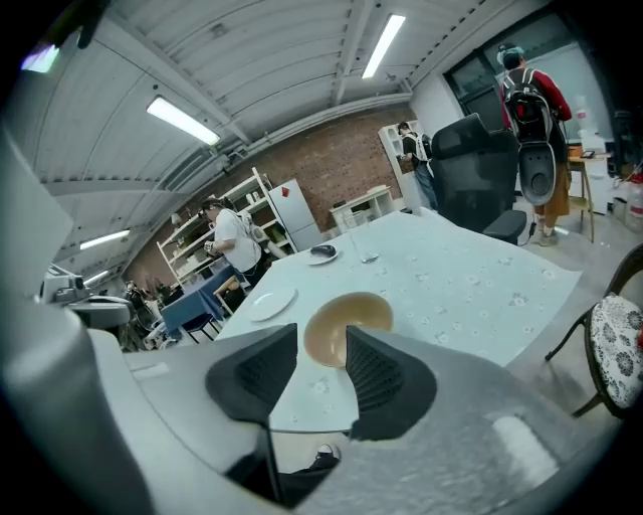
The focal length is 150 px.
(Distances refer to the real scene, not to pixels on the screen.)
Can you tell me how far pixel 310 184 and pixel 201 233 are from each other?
2.629 meters

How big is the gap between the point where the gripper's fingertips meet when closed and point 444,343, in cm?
16.0

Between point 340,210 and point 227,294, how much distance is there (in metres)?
2.128

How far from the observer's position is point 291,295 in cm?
38.9

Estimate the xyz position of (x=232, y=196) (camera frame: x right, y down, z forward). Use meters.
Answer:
(-1.709, -1.035, 2.595)

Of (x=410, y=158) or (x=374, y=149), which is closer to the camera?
(x=410, y=158)

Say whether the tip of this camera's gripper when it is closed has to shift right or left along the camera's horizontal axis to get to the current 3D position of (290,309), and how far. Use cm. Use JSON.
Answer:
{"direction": "left", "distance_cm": 6.6}

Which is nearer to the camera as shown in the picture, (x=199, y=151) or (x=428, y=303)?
(x=428, y=303)

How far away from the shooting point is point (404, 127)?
6.337 feet

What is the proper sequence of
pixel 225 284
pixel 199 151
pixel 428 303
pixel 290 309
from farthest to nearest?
pixel 199 151 → pixel 225 284 → pixel 290 309 → pixel 428 303

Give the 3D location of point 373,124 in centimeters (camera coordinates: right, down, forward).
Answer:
(112.5, -273.4, 263.7)

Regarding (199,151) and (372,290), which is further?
(199,151)

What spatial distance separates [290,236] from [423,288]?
2.571 metres

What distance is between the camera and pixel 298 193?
245.6cm

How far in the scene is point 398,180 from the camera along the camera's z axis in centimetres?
291.7

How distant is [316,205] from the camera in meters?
3.098

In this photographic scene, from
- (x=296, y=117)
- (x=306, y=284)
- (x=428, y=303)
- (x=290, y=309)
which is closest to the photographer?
(x=428, y=303)

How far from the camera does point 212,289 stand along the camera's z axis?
1211 mm

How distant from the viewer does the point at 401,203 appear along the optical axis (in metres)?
3.119

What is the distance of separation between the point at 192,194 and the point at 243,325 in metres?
3.942

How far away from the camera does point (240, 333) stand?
32.6 centimetres

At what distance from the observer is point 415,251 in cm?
32.4

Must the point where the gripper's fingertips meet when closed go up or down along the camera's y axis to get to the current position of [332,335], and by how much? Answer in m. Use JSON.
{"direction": "down", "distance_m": 0.071}

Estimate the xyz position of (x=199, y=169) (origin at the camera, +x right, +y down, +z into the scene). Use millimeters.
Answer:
(-2259, -1499, 2165)

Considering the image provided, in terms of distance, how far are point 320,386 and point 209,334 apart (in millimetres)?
2742

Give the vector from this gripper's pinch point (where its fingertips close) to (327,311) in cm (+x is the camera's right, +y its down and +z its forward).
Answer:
(1.5, 3.8, 11.0)

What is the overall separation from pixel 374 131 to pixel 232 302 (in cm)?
392.3
